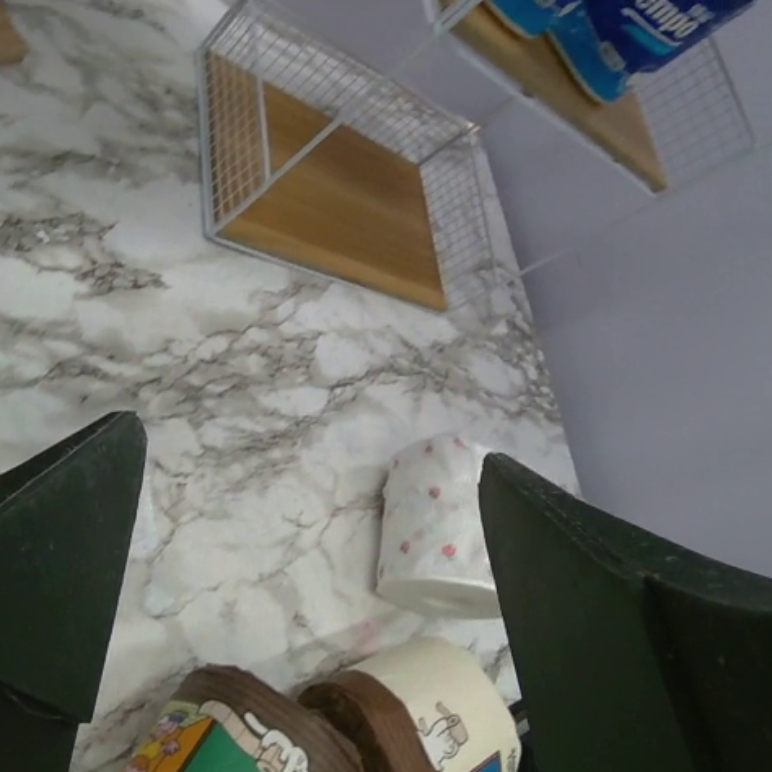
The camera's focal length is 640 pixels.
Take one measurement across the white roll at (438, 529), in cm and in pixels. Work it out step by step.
Real size ≈ 14.4 cm
Edge pixels: (438, 437), (438, 614)
Apparent size = 614 - 437 = 177 px
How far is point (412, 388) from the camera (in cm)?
63.6
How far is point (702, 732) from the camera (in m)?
0.07
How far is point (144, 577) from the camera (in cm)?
39.4
